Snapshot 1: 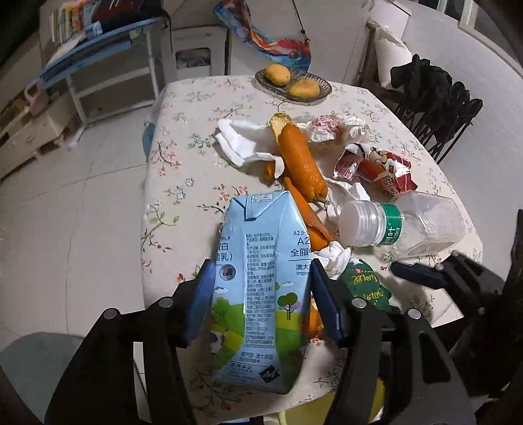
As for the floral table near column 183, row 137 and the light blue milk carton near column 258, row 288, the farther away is the floral table.
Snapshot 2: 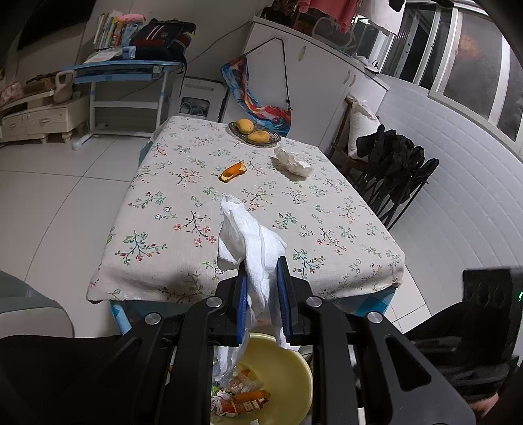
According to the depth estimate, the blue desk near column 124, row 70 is 28 inches from the camera.
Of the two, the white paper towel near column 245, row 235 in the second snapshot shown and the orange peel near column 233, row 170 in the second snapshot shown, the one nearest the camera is the white paper towel.
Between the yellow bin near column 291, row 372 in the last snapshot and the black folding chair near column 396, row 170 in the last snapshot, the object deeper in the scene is the black folding chair.
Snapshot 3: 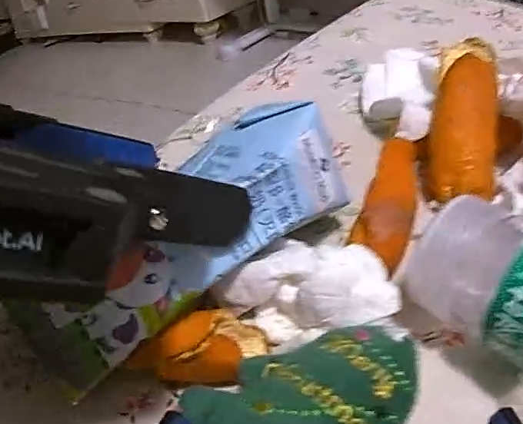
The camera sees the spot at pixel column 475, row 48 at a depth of 8 inches.
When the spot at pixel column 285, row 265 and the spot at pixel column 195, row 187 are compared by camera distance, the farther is the spot at pixel column 285, row 265.
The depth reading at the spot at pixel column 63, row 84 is 66 inches.
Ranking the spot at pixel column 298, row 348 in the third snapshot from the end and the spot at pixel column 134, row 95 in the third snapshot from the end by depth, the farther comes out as the spot at pixel column 134, row 95 in the third snapshot from the end.
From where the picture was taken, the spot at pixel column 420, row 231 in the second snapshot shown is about 38 inches away.
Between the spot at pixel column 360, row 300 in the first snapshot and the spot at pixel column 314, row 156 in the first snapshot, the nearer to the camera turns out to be the spot at pixel column 360, row 300 in the first snapshot.
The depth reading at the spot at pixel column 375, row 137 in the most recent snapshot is 9 inches.
